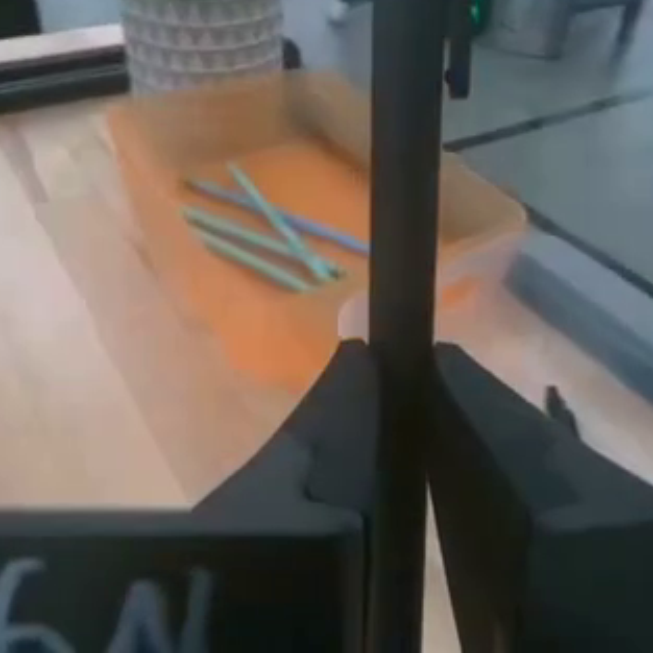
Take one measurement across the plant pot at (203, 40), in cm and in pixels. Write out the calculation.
Actual span: about 12.6 cm
Edge pixels: (126, 37), (280, 37)
Span in the image = 280 - 126 = 154 px
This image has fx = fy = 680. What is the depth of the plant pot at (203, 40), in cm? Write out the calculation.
Distance = focal length * actual span / span in the image = 680 * 12.6 / 154 = 55.6 cm
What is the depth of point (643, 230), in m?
2.151
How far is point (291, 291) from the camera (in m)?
0.443
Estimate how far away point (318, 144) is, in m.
0.603
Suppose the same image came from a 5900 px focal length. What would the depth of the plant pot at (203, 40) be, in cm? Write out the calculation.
Distance = focal length * actual span / span in the image = 5900 * 12.6 / 154 = 482.7 cm
